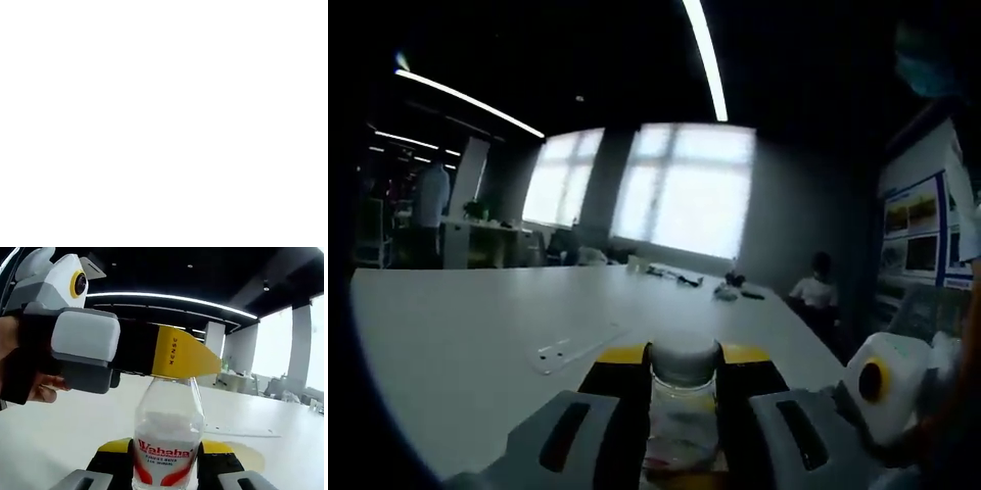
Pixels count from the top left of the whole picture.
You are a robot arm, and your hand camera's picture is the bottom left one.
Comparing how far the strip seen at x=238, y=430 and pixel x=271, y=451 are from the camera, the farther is the strip seen at x=238, y=430.
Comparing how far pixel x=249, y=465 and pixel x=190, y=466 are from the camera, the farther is pixel x=249, y=465.
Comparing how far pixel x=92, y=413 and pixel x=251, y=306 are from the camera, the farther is pixel x=251, y=306.
